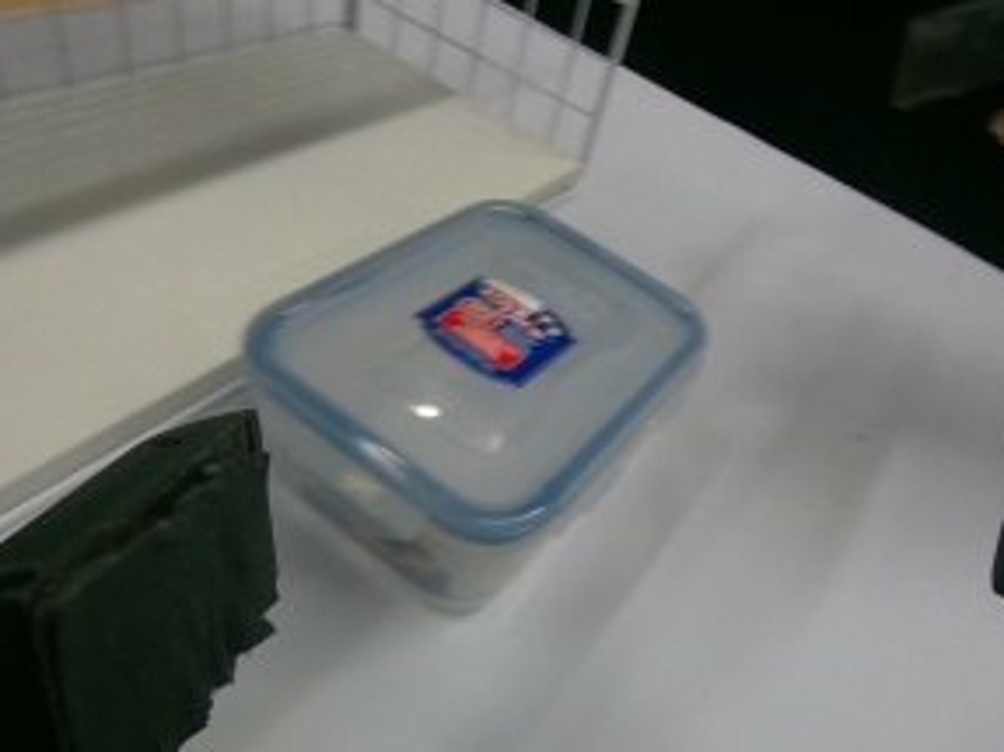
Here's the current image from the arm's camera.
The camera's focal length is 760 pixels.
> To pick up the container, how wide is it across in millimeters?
93 mm
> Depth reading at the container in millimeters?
199 mm
